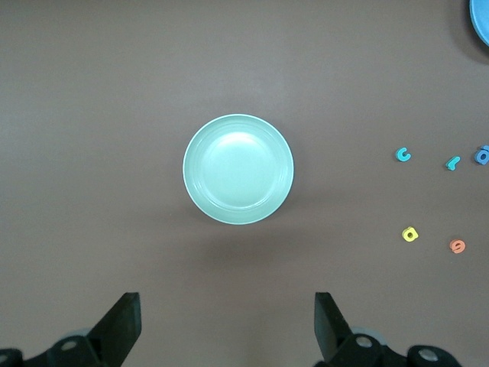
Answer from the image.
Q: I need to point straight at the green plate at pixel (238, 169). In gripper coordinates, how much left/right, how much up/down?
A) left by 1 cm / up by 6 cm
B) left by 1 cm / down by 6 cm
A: A) left by 1 cm / up by 6 cm
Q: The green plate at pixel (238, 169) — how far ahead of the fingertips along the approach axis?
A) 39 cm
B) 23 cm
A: A) 39 cm
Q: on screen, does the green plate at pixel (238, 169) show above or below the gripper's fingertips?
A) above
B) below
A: A) above
